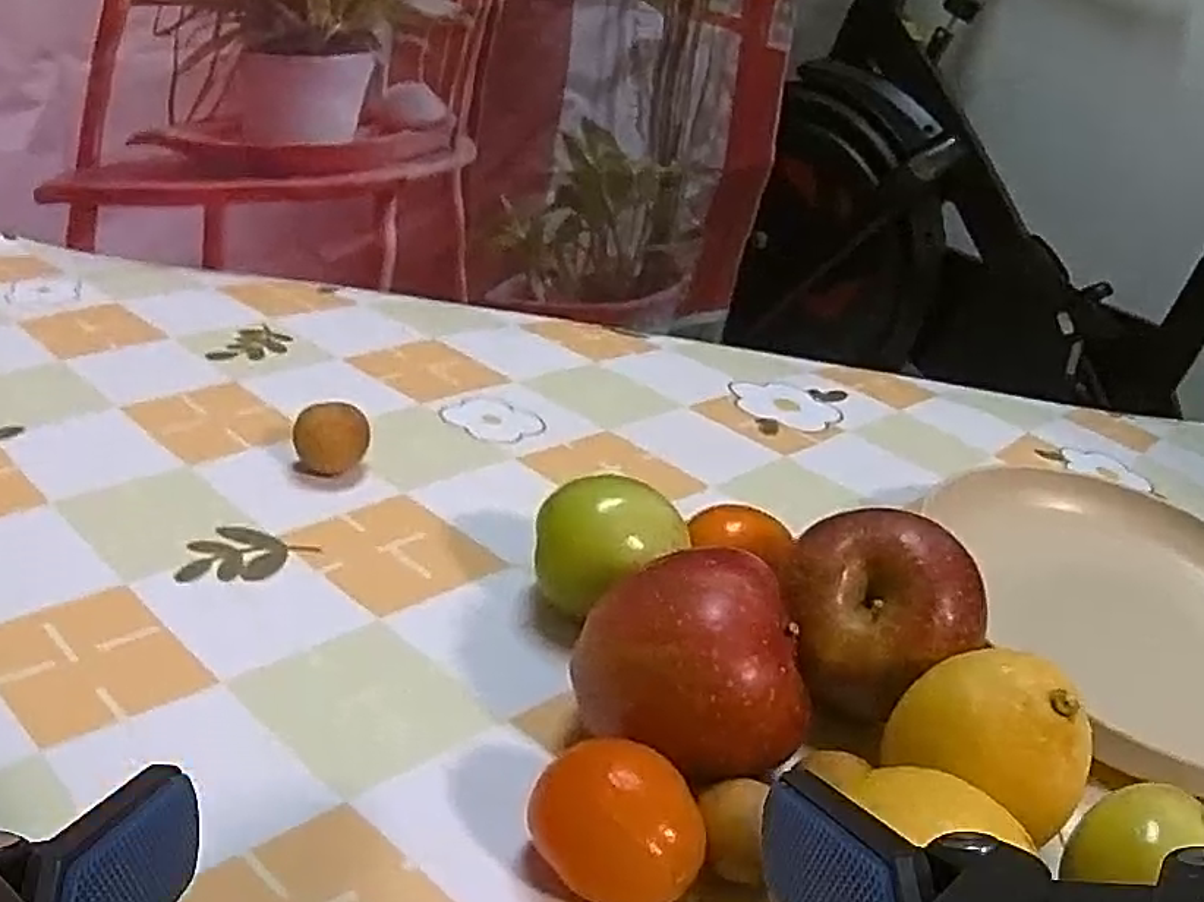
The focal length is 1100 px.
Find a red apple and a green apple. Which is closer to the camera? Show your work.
Red apple: pixel (689, 658), depth ≈ 25.4 cm
Green apple: pixel (599, 524), depth ≈ 31.9 cm
Compare the depths: 25.4 < 31.9
Closer: red apple
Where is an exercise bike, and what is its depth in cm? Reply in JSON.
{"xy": [851, 274], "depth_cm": 141.8}
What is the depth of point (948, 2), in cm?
119.8
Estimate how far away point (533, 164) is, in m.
1.130
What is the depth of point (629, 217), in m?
1.262
